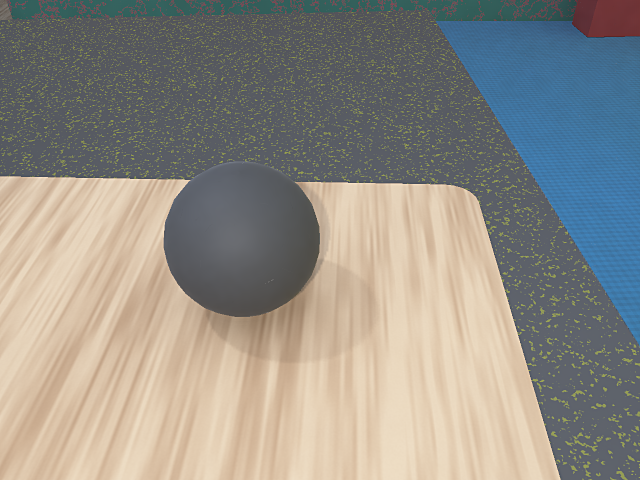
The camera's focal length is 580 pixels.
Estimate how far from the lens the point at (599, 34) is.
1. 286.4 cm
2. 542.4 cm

1.

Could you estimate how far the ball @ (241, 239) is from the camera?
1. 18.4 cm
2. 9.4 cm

1.

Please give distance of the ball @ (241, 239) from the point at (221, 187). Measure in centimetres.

1.9 cm.

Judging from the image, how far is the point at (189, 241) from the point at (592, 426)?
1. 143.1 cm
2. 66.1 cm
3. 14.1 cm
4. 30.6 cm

3.

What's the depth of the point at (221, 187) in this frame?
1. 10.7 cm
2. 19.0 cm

2.

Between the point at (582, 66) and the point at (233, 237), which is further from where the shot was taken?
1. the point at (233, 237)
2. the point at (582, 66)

2.

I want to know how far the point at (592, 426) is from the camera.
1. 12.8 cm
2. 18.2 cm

2.

